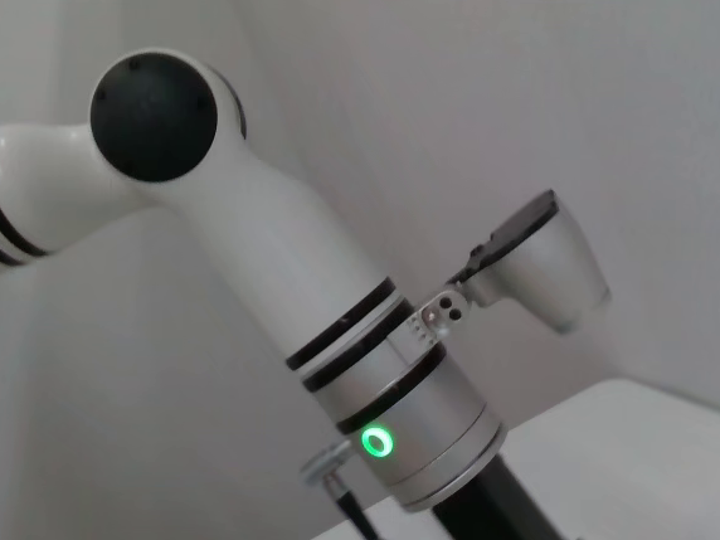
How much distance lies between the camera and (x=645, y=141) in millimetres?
619

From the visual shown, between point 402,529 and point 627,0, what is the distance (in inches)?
19.06

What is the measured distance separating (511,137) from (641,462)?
346mm

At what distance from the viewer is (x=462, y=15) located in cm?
78.4

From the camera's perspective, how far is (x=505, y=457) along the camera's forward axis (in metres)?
0.753

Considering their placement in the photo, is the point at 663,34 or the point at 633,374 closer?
the point at 663,34

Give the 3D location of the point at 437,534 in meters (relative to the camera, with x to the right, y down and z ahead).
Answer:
(0.068, 0.234, 0.673)

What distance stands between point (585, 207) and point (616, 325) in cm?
13.1

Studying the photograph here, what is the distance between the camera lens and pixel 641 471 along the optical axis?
642 millimetres

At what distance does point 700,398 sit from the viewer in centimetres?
69.8

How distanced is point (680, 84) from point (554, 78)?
14.9 centimetres

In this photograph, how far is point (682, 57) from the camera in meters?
0.545

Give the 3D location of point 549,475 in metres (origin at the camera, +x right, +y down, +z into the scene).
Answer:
(0.172, 0.187, 0.691)

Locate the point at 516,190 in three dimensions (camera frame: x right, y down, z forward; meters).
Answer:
(0.172, -0.087, 0.836)

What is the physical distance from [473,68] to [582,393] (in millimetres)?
364

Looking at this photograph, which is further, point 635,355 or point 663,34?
point 635,355

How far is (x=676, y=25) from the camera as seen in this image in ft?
1.766

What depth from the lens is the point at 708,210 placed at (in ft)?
1.927

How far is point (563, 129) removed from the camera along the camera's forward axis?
711 mm

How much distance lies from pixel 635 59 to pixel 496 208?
324mm
